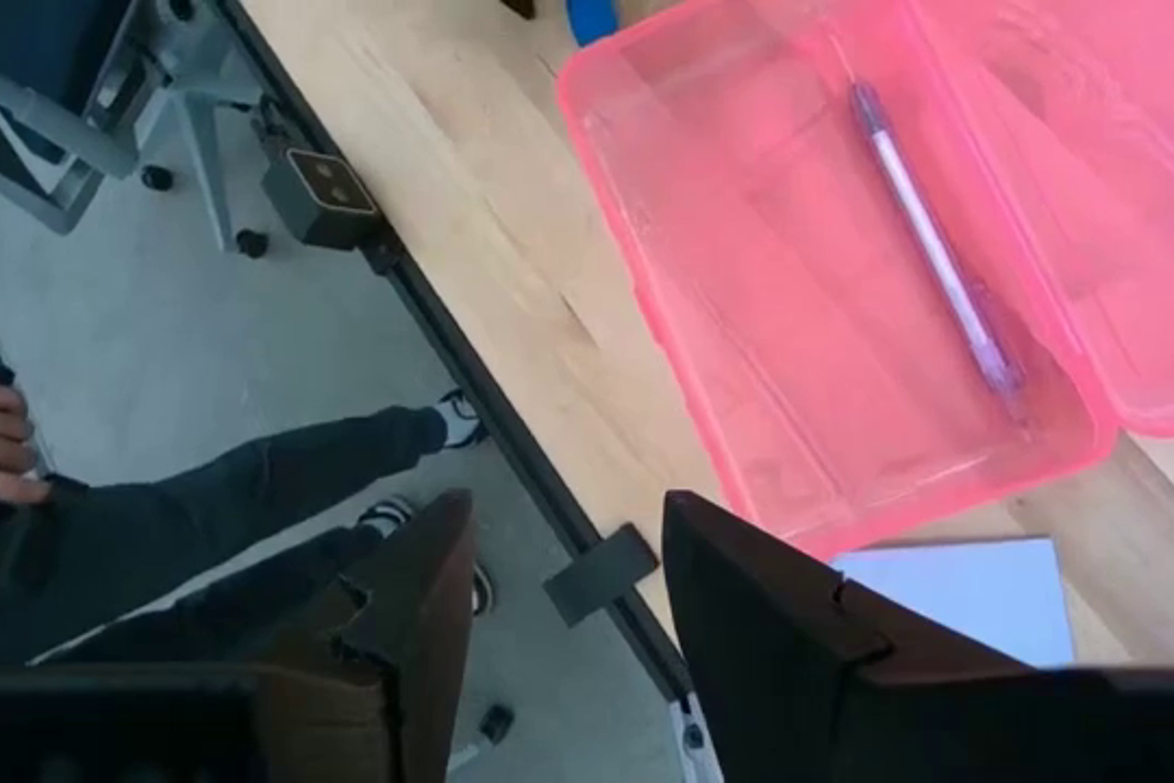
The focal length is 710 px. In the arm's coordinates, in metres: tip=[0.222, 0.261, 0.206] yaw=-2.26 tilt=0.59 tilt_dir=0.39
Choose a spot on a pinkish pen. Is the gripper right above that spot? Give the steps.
Pinkish pen: at (929, 229)
Spot straight below the gripper: (798, 397)
Offset right in the image ≈ 0.046 m
Offset up in the image ≈ 0.067 m
Image right, in the arm's axes = (cos(yaw), sin(yaw)) = (cos(-2.26), sin(-2.26)) = (-0.636, -0.772)
Image up, in the arm's axes = (-sin(yaw), cos(yaw)) = (0.772, -0.636)
Move = offset right × image right + offset up × image up = 0.046 × (-0.636, -0.772) + 0.067 × (0.772, -0.636) = (0.022, -0.078) m
Goal = tip + move = (0.222, 0.261) + (0.022, -0.078) = (0.244, 0.183) m
Length of the move = √(0.022² + (-0.078)²) = 0.081 m
Lined up (within 0.02 m)? 0.081 ≥ 0.02, so no
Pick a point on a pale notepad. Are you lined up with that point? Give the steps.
Pale notepad: at (951, 586)
Spot straight below the gripper: (798, 397)
Offset right in the image ≈ 0.061 m
Offset up in the image ≈ -0.072 m
Image right, in the arm's axes = (cos(yaw), sin(yaw)) = (cos(-2.26), sin(-2.26)) = (-0.636, -0.772)
Image up, in the arm's axes = (-sin(yaw), cos(yaw)) = (0.772, -0.636)
Move = offset right × image right + offset up × image up = 0.061 × (-0.636, -0.772) + (-0.072) × (0.772, -0.636) = (-0.094, -0.001) m
Goal = tip + move = (0.222, 0.261) + (-0.094, -0.001) = (0.128, 0.260) m
Length of the move = √((-0.094)² + (-0.001)²) = 0.094 m
Lined up (within 0.02 m)? 0.094 ≥ 0.02, so no
